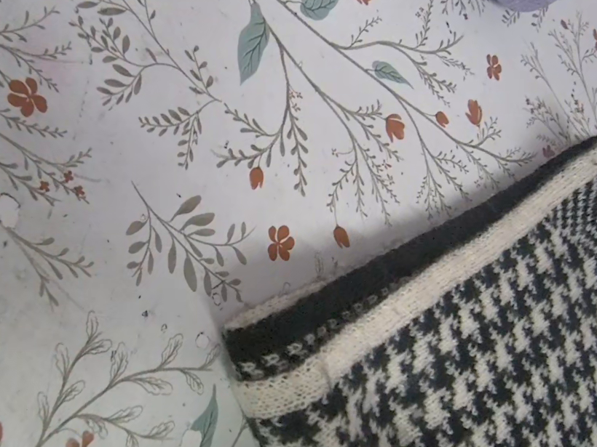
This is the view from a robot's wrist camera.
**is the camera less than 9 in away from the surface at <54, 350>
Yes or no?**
Yes.

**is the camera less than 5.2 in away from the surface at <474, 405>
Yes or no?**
No.

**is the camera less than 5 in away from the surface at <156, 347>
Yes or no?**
No.

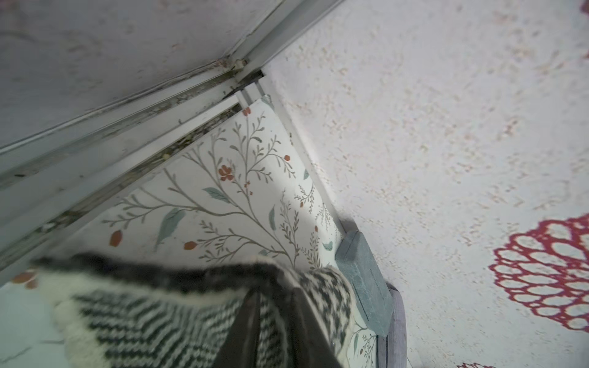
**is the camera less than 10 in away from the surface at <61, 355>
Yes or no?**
Yes.

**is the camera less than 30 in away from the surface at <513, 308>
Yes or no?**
Yes.

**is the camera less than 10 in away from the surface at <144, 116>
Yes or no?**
Yes.

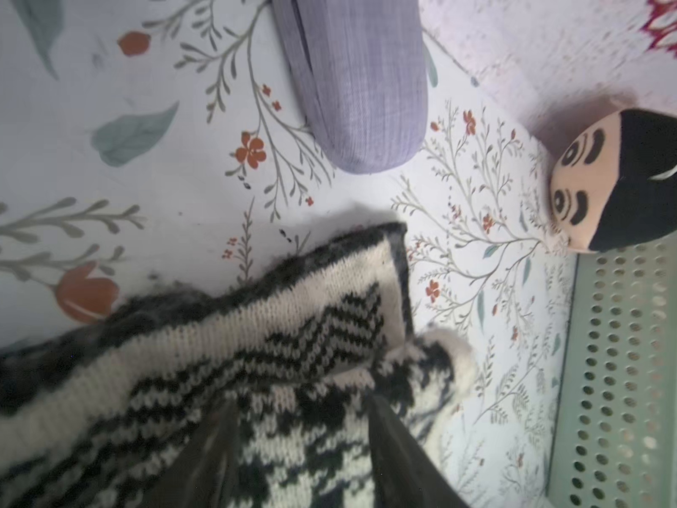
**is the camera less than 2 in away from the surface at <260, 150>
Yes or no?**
No.

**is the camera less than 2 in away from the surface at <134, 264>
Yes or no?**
No.

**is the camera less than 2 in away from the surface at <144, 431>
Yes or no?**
No.

